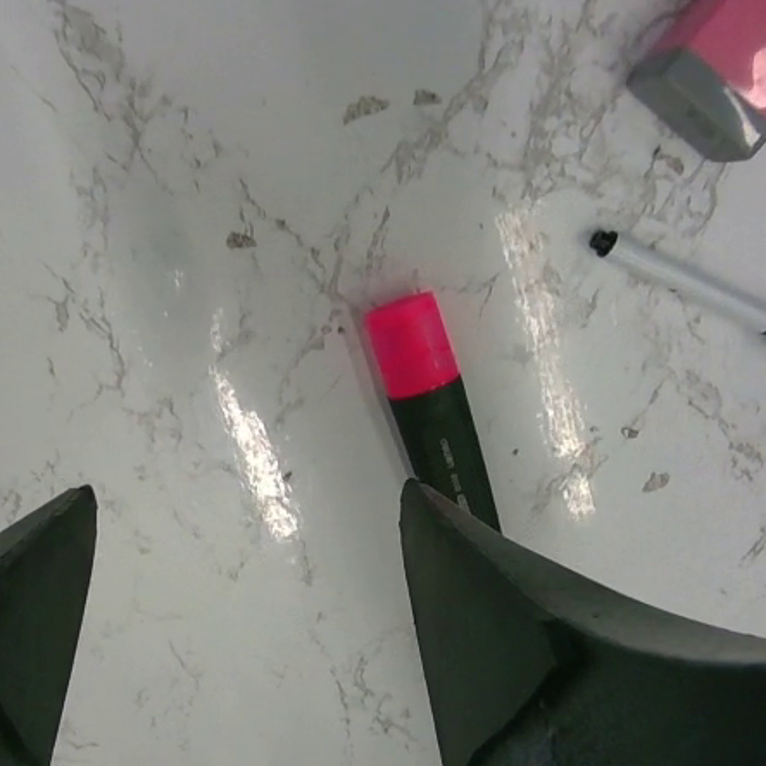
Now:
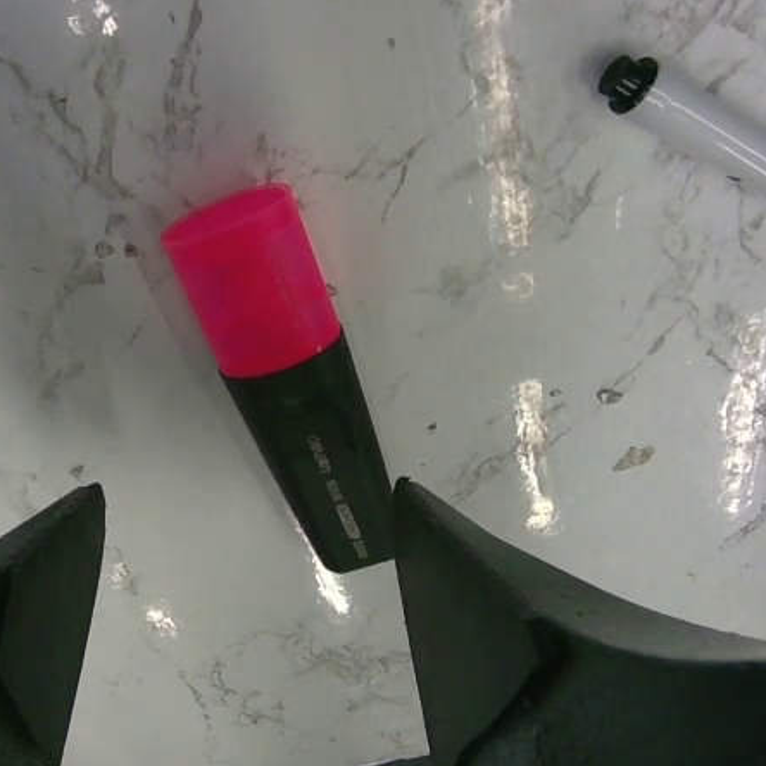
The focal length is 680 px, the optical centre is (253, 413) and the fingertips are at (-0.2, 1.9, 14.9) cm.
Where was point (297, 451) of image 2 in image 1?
[433, 449]
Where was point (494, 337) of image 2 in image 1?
[551, 389]
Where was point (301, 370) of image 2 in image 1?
[436, 393]
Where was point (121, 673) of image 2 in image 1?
[287, 665]
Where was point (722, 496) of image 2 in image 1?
[728, 518]
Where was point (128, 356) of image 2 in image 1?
[331, 395]
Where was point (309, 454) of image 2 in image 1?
[440, 453]
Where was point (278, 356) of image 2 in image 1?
[422, 384]
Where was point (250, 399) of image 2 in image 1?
[404, 414]
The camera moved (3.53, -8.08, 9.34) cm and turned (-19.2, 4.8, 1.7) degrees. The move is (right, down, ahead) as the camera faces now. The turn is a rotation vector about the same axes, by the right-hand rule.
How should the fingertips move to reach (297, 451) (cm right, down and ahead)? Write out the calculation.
Match in image 1: (433, 449)
Lens distortion: small
Without the rotation = (433, 449) rotated by (19.2, -4.8, -1.7) degrees = (376, 213)
Parallax in y = 213 − 451 = -238 px
Pixels from centre = 213 − 413 = -200 px
Depth = (focal length × move down − pixels from centre × move ahead) ÷ parallax = (680 × (-8.08) − (-200) × 9.34) ÷ (-238) = (-5494.4 − (-1868)) ÷ (-238) = -3626.4 ÷ (-238) = 15.2 cm
Right of the camera = (x − centre x) × depth ÷ focal length = (297 − 253) × 15.2 ÷ 680 = 1.0 cm
Down from the camera = (y − centre y) × depth ÷ focal length = (451 − 413) × 15.2 ÷ 680 = 0.8 cm
From the fingertips = (right, down, depth) − fingertips = (1.0, 0.8, 15.2) − (-0.2, 1.9, 14.9) = (1.2, -1.1, 0.3) cm
Between the fingers? maybe
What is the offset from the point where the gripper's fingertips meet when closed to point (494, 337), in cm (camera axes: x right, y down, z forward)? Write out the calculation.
Match in image 1: (551, 389)
Lens distortion: small
Without the rotation = (551, 389) rotated by (19.2, -4.8, -1.7) degrees = (499, 145)
Parallax in y = 145 − 337 = -192 px
Pixels from centre = 145 − 413 = -268 px
Depth = (focal length × move down − pixels from centre × move ahead) ÷ parallax = (680 × (-8.08) − (-268) × 9.34) ÷ (-192) = (-5494.4 − (-2503.12)) ÷ (-192) = -2991.28 ÷ (-192) = 15.6 cm
Right of the camera = (x − centre x) × depth ÷ focal length = (494 − 253) × 15.6 ÷ 680 = 5.5 cm
Down from the camera = (y − centre y) × depth ÷ focal length = (337 − 413) × 15.6 ÷ 680 = -1.7 cm
From the fingertips = (right, down, depth) − fingertips = (5.5, -1.7, 15.6) − (-0.2, 1.9, 14.9) = (5.7, -3.6, 0.7) cm
Between the fingers? no
